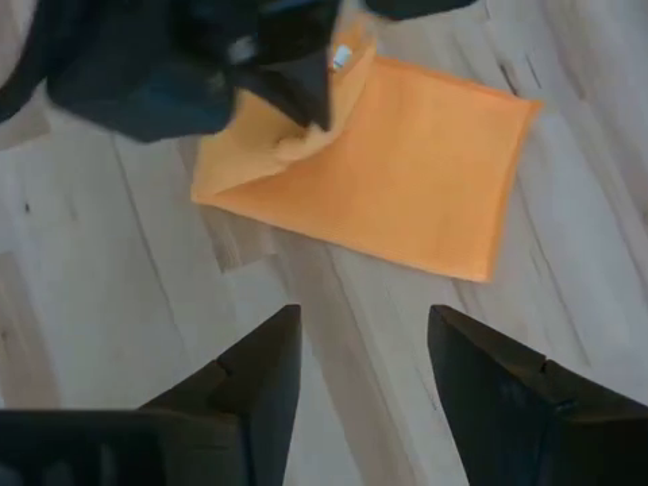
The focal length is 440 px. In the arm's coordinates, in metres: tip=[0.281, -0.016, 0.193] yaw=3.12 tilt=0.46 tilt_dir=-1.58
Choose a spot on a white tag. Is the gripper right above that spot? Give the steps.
White tag: pixel (344, 58)
Spot straight below the gripper: (340, 300)
Offset right in the image ≈ 0.002 m
Offset up in the image ≈ 0.151 m
Image right, in the arm's axes = (cos(yaw), sin(yaw)) = (cos(3.12), sin(3.12)) = (-1.000, 0.022)
Image up, in the arm's axes = (-sin(yaw), cos(yaw)) = (-0.022, -1.000)
Move = offset right × image right + offset up × image up = 0.002 × (-1.000, 0.022) + 0.151 × (-0.022, -1.000) = (-0.005, -0.151) m
New position = tip + move = (0.281, -0.016) + (-0.005, -0.151) = (0.276, -0.167) m
Length of the move = √((-0.005)² + (-0.151)²) = 0.151 m
Lined up (within 0.02 m)? 0.151 ≥ 0.02, so no
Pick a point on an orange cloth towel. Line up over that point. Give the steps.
Orange cloth towel: pixel (390, 186)
Spot straight below the gripper: (340, 300)
Offset right in the image ≈ 0.037 m
Offset up in the image ≈ 0.083 m
Image right, in the arm's axes = (cos(yaw), sin(yaw)) = (cos(3.12), sin(3.12)) = (-1.000, 0.022)
Image up, in the arm's axes = (-sin(yaw), cos(yaw)) = (-0.022, -1.000)
Move = offset right × image right + offset up × image up = 0.037 × (-1.000, 0.022) + 0.083 × (-0.022, -1.000) = (-0.039, -0.082) m
New position = tip + move = (0.281, -0.016) + (-0.039, -0.082) = (0.242, -0.098) m
Length of the move = √((-0.039)² + (-0.082)²) = 0.091 m
Lined up to begin with (within 0.02 m)? 0.091 ≥ 0.02, so no
